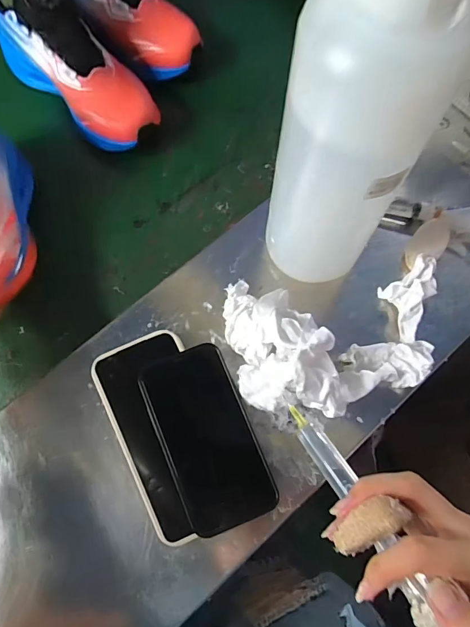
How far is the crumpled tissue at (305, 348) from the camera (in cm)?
36.0
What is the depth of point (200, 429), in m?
0.340
